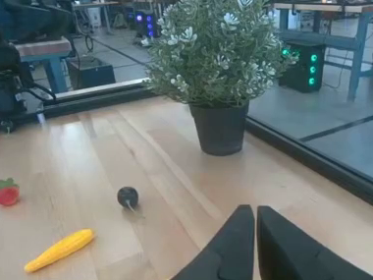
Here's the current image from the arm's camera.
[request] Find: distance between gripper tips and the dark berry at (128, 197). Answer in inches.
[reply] 11.5
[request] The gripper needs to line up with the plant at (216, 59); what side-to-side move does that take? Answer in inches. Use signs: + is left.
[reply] +0.8
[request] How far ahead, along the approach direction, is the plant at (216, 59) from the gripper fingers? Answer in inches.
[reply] 11.6
